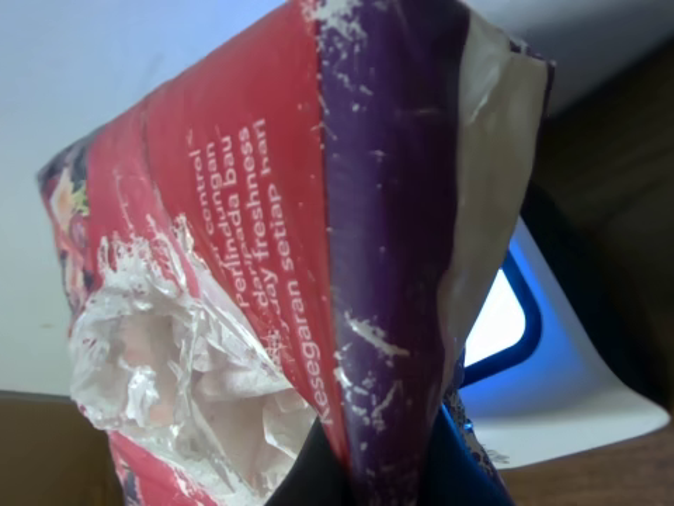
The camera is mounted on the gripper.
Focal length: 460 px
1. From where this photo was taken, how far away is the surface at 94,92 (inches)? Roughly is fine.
9 inches
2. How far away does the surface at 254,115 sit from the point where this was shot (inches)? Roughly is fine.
3 inches
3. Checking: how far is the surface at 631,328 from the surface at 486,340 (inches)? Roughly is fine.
3 inches
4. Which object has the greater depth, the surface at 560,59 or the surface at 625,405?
The surface at 560,59
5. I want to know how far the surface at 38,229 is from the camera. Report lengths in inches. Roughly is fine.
13 inches
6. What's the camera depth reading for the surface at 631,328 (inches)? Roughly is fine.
7 inches
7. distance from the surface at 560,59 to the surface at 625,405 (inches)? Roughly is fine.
6 inches
